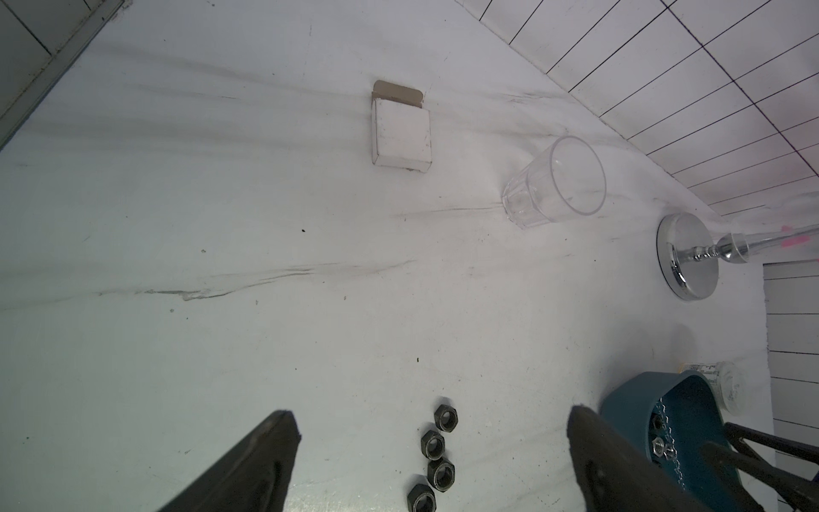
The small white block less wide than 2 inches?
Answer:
Nope
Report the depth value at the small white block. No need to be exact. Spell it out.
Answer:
Twelve inches
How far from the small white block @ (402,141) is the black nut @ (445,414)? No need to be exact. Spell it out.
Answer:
Eleven inches
